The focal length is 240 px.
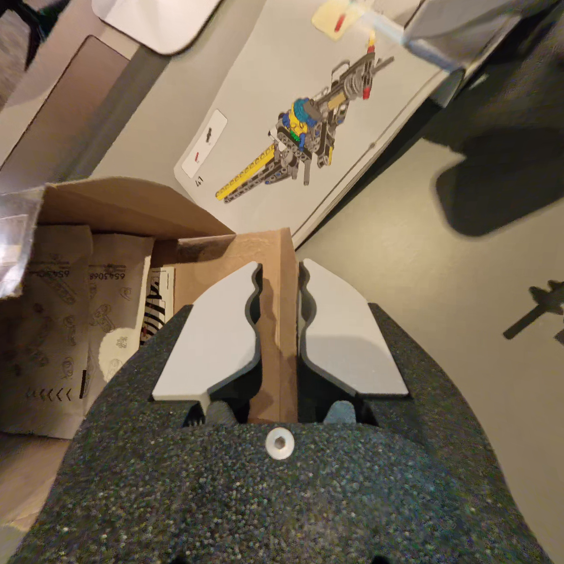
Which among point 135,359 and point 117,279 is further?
point 117,279

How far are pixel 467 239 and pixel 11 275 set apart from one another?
9.12 inches

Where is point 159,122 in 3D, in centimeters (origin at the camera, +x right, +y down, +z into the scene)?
(-11.3, -14.7, 21.9)

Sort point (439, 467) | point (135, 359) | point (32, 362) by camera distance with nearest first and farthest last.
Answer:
point (439, 467) < point (135, 359) < point (32, 362)

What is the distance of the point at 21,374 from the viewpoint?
161mm

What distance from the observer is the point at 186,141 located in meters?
0.21

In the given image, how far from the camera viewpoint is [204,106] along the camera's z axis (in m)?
0.21

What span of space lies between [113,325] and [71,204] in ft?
0.27

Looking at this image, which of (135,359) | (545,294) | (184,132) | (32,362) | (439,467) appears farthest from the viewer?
(184,132)

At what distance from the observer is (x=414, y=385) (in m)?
0.07

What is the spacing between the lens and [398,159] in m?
0.16

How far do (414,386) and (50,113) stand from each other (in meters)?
0.42

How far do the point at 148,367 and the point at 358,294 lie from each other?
3.11 inches

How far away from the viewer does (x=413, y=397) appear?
6.2 centimetres

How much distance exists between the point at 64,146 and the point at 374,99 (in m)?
0.31

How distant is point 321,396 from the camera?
72mm

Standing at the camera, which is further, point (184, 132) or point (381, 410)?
point (184, 132)

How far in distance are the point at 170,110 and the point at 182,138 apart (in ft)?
0.11

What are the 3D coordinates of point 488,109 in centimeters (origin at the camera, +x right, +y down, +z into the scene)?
(12.7, -10.6, 14.5)

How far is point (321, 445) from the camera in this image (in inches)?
1.94

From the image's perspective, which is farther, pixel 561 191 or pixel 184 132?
pixel 184 132

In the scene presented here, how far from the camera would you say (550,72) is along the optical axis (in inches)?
5.43

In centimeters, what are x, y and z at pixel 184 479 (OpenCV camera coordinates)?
(-1.8, 3.7, 4.5)
